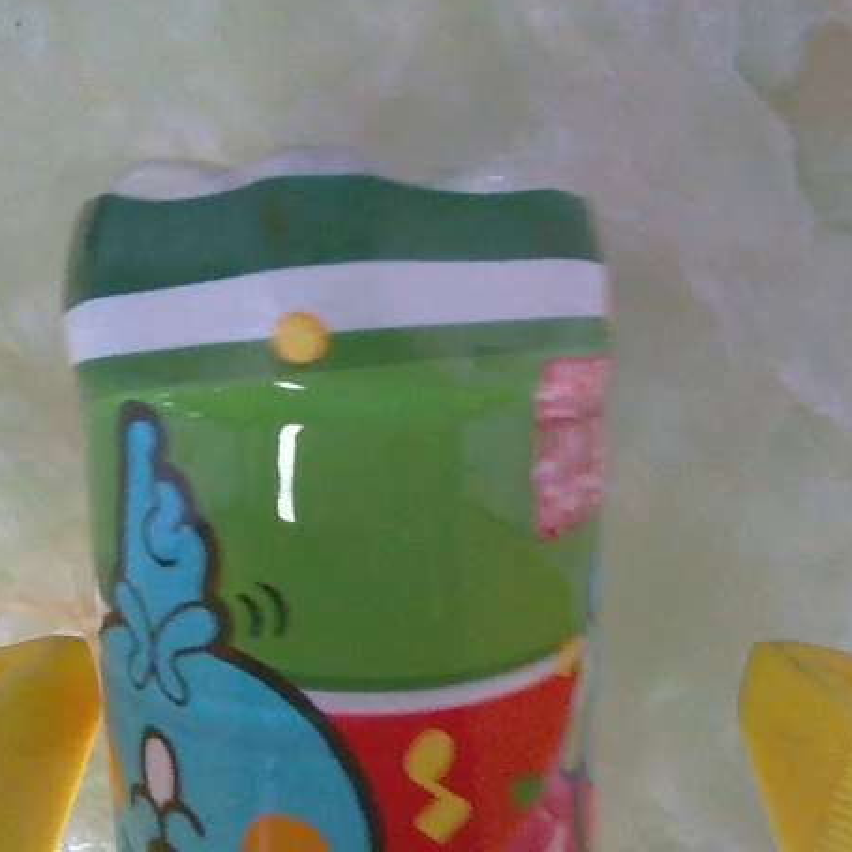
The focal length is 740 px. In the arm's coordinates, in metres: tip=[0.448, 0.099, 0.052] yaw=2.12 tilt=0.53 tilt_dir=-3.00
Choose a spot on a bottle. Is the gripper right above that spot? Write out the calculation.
Bottle: at (353, 513)
Going straight down, the gripper lands at: (417, 631)
Offset right in the picture ≈ -0.011 m
Offset up in the picture ≈ 0.020 m
Picture right, in the arm's axes = (cos(yaw), sin(yaw)) = (cos(2.12), sin(2.12)) = (-0.522, 0.853)
Picture up, in the arm's axes = (-sin(yaw), cos(yaw)) = (-0.853, -0.522)
Move = offset right × picture right + offset up × picture up = -0.011 × (-0.522, 0.853) + 0.020 × (-0.853, -0.522) = (-0.011, -0.020) m
Target = tip + move = (0.448, 0.099) + (-0.011, -0.020) = (0.437, 0.079) m
Distance to move = √((-0.011)² + (-0.020)²) = 0.023 m
Lined up (within 0.02 m)? 0.023 ≥ 0.02, so no
